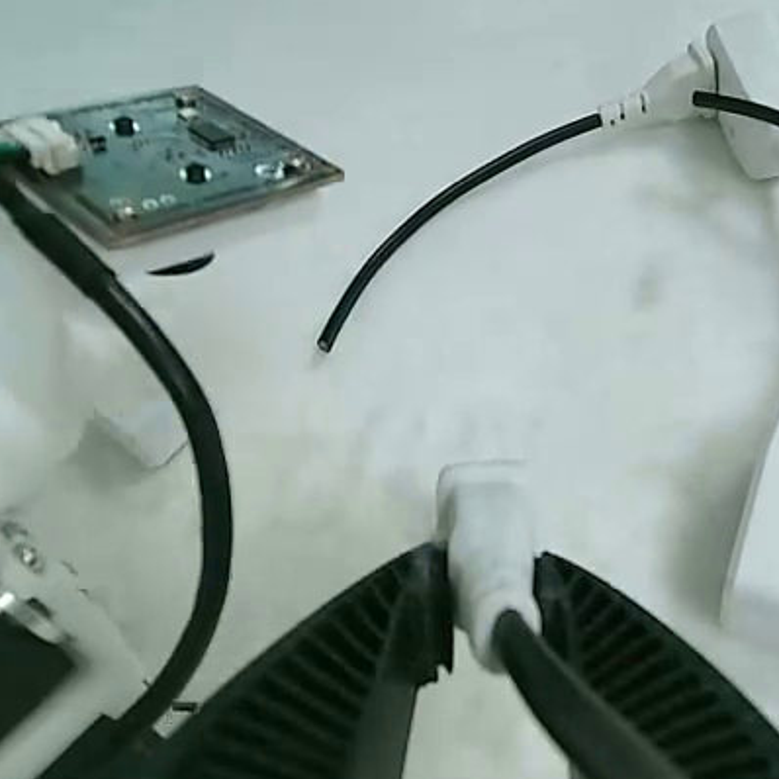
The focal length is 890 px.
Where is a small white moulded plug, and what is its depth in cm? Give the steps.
Pixel: (484, 519)
Edge pixels: (448, 573), (533, 560)
Span in the image = √((533 - 448)² + (573 - 560)²) = 86 px
Physical span ≈ 1.3 cm
Depth = focal length × physical span / span in the image = 890 × 1.3 / 86 = 13.5 cm
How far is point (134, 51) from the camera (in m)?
0.367
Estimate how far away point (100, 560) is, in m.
0.253
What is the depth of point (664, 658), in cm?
10.5
